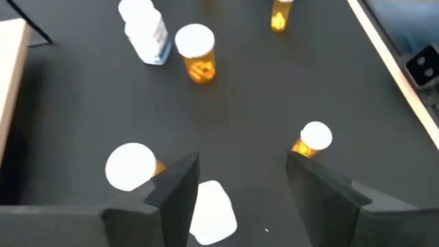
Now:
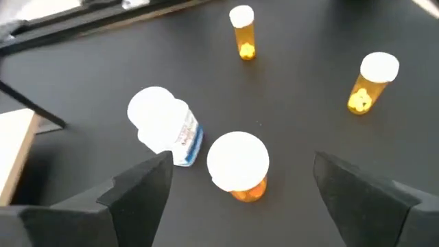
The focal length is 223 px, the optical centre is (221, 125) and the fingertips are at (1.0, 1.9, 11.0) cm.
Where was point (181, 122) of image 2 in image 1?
[156, 24]
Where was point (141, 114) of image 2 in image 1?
[129, 13]
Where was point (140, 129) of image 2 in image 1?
[127, 24]
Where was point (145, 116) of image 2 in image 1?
[131, 14]
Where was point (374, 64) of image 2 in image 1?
out of view
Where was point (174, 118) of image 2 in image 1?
[152, 18]
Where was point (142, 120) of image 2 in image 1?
[129, 16]
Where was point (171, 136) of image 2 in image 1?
[149, 31]
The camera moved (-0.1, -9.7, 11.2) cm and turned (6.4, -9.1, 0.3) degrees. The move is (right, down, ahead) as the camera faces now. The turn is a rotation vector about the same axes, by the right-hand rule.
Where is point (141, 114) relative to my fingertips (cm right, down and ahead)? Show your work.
In image 1: (129, 13)
Lens distortion: small
Without the rotation = (129, 13) rotated by (-6.4, 9.1, -0.3) degrees = (171, 48)
Disparity in y = 48 - 114 = -66 px
Pixels from centre = 48 - 125 = -77 px
Depth = (focal length · move down - pixels from centre · move ahead) / disparity = (223 · (-9.7) - (-77) · 11.2) / (-66) = (-2163.1 - (-862.4)) / (-66) = -1300.7 / (-66) = 19.7 cm
Right of the camera = (x - centre x) · depth / focal length = (141 - 221) · 19.7 / 223 = -7.1 cm
Down from the camera = (y - centre y) · depth / focal length = (114 - 125) · 19.7 / 223 = -1.0 cm
From the fingertips = (right, down, depth) - fingertips = (-7.1, -1.0, 19.7) - (1.0, 1.9, 11.0) = (-8.1, -2.9, 8.7) cm
Between the fingers? no
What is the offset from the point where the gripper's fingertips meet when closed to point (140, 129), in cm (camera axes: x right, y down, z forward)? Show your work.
In image 1: (127, 24)
Lens distortion: small
Without the rotation = (127, 24) rotated by (-6.4, 9.1, -0.3) degrees = (169, 57)
Disparity in y = 57 - 129 = -72 px
Pixels from centre = 57 - 125 = -68 px
Depth = (focal length · move down - pixels from centre · move ahead) / disparity = (223 · (-9.7) - (-68) · 11.2) / (-72) = (-2163.1 - (-761.6)) / (-72) = -1401.5 / (-72) = 19.5 cm
Right of the camera = (x - centre x) · depth / focal length = (140 - 221) · 19.5 / 223 = -7.1 cm
Down from the camera = (y - centre y) · depth / focal length = (129 - 125) · 19.5 / 223 = 0.3 cm
From the fingertips = (right, down, depth) - fingertips = (-7.1, 0.3, 19.5) - (1.0, 1.9, 11.0) = (-8.1, -1.6, 8.5) cm
Between the fingers? no
